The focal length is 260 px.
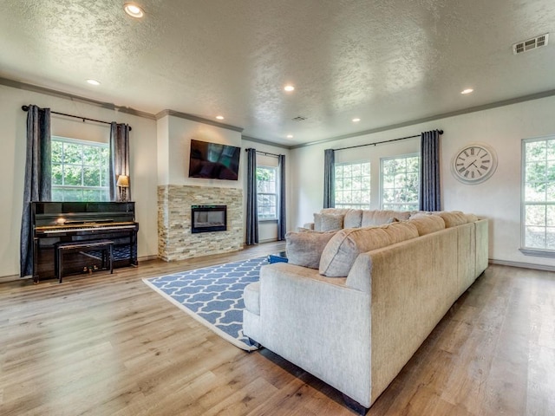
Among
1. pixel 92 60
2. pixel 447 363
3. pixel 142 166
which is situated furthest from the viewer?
pixel 142 166

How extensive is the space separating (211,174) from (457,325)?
4758 mm

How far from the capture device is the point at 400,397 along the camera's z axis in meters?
1.55

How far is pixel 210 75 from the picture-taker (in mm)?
3564

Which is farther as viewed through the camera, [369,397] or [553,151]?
[553,151]

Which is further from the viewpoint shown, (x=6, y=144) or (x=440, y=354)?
(x=6, y=144)

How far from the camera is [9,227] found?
3.81 metres

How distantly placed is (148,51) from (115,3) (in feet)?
2.46

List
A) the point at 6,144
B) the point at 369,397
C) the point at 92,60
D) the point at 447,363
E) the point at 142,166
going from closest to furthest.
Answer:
the point at 369,397
the point at 447,363
the point at 92,60
the point at 6,144
the point at 142,166

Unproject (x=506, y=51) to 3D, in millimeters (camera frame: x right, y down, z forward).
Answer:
(2605, -1784, 2982)

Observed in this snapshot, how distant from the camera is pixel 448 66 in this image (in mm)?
3293

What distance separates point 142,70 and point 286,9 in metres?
2.15

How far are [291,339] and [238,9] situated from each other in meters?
2.73

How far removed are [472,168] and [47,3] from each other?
6.28 meters

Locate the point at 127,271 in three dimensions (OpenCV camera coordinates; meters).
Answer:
(-2.48, 1.06, 4.34)

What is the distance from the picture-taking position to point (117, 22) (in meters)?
2.47

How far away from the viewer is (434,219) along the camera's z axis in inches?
104

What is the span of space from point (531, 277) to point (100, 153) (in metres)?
7.25

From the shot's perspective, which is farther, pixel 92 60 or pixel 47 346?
pixel 92 60

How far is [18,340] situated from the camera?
2217 mm

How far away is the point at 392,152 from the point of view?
5969mm

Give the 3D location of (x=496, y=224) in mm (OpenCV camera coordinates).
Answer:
(3894, 301, 4652)

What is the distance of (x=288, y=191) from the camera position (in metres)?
8.07
